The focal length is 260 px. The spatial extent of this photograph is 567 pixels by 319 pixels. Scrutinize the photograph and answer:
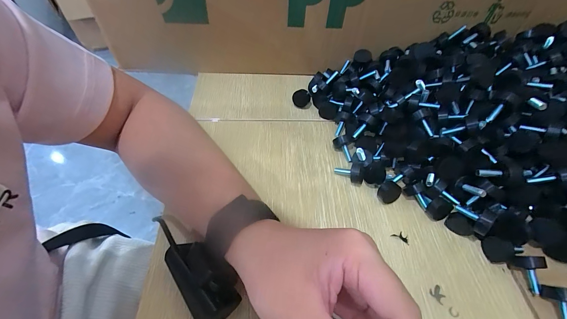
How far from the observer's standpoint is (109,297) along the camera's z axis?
0.339 metres

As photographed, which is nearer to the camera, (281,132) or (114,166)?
(281,132)

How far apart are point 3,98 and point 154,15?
0.239m

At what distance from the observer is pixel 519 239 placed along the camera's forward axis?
0.263m

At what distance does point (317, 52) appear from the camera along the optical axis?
40.6 cm

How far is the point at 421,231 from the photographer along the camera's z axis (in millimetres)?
283

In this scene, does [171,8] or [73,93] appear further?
[171,8]

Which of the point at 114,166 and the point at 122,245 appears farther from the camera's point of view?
the point at 114,166

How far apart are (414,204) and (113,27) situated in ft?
1.541

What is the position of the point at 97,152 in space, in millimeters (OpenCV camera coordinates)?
(-855, -32, 1199)

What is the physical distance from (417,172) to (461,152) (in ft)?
0.162

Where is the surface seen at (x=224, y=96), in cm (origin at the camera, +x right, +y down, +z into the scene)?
(-9.0, -9.6, 39.6)

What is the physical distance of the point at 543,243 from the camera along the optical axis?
0.258m

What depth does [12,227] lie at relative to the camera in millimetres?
207

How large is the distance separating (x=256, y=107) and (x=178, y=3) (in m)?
0.170

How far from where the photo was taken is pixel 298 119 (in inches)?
14.74

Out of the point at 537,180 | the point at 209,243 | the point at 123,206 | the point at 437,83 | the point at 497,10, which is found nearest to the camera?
the point at 209,243

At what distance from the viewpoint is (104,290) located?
34.1cm

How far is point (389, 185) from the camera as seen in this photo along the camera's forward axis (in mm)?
295

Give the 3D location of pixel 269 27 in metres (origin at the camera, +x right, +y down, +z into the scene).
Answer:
(-0.020, -0.189, 0.373)

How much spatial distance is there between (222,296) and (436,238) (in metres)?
0.227

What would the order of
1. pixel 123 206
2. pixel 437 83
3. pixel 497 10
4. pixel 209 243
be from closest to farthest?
pixel 209 243, pixel 437 83, pixel 497 10, pixel 123 206

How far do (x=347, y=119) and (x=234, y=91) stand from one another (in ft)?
0.585
